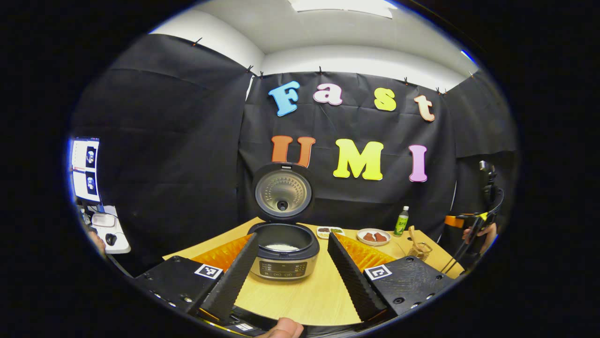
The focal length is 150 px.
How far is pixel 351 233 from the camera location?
747 millimetres

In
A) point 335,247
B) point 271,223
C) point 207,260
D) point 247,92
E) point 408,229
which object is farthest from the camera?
point 247,92

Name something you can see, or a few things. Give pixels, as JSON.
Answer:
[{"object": "desk", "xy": [304, 300]}]

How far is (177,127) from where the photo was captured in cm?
63.2

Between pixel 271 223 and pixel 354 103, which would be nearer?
pixel 271 223

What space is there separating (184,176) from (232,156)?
417mm

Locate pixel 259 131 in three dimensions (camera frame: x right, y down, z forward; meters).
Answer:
(-0.307, -0.338, 1.089)

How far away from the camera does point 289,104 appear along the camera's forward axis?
1074 mm

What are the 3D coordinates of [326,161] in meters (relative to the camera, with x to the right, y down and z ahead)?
(0.193, -0.070, 1.017)

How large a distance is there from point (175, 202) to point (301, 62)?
2.047 m

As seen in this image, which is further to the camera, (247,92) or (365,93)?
(247,92)

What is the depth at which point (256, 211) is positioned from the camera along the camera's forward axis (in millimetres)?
501

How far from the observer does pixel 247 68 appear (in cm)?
101.8

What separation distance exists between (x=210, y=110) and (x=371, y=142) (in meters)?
1.159

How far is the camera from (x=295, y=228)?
0.474 metres

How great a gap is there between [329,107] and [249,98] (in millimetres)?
686

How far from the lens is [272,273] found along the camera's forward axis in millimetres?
295

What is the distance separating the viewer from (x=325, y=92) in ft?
3.334
